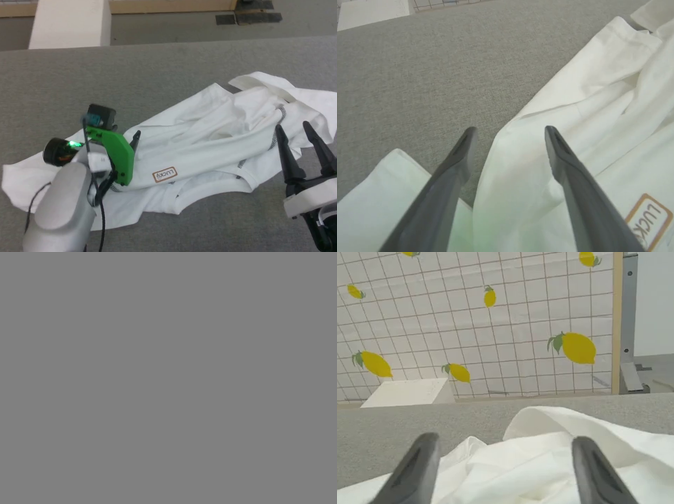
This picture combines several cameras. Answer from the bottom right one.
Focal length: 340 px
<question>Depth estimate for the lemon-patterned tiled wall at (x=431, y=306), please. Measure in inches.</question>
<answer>34.8 inches.</answer>
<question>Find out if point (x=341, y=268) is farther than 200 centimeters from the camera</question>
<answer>No.</answer>
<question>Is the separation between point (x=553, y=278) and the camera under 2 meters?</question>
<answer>Yes.</answer>
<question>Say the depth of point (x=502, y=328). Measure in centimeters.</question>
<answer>87.7 centimeters.</answer>
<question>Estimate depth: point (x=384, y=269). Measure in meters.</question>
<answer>0.856 meters.</answer>
